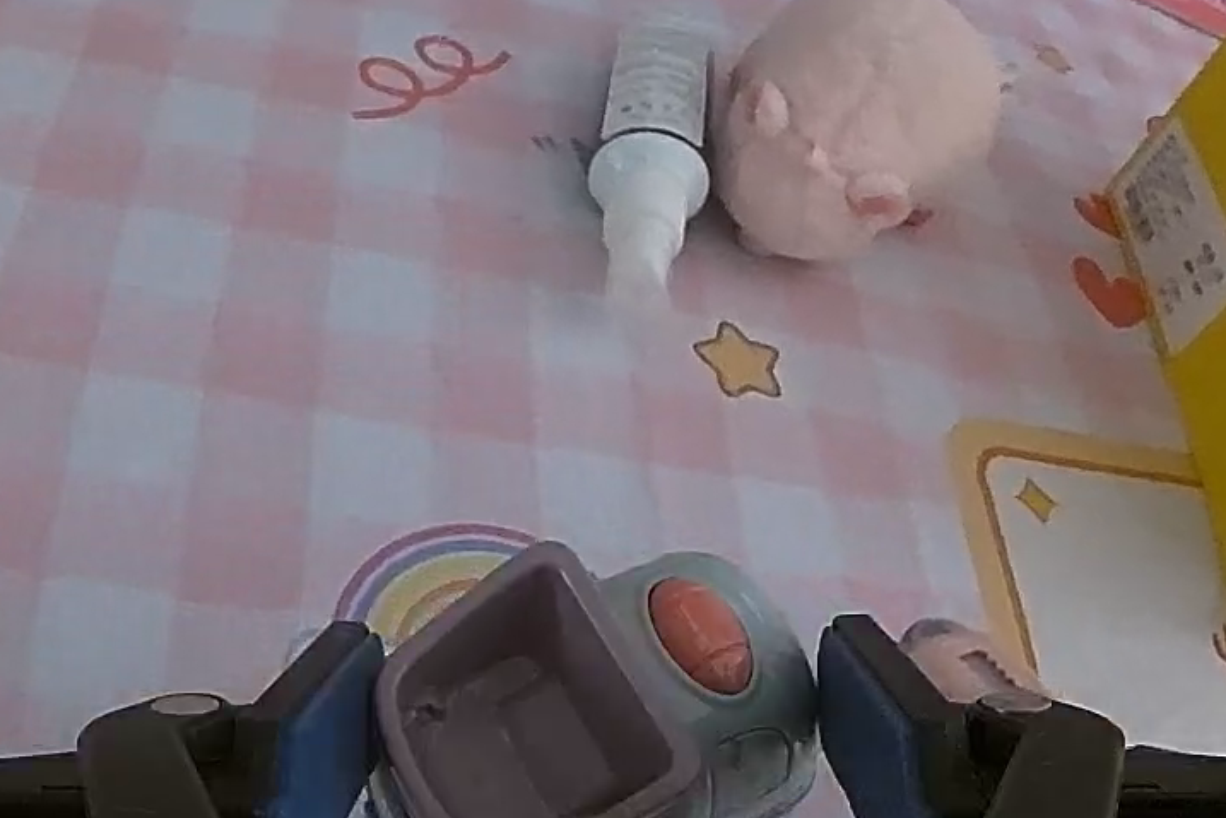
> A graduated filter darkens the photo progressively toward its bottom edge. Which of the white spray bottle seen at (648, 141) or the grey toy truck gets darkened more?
the grey toy truck
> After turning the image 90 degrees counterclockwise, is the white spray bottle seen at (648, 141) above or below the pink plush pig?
below
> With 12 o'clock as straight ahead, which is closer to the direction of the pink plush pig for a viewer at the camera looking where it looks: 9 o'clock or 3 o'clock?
3 o'clock
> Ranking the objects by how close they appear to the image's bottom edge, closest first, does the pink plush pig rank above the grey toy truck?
no
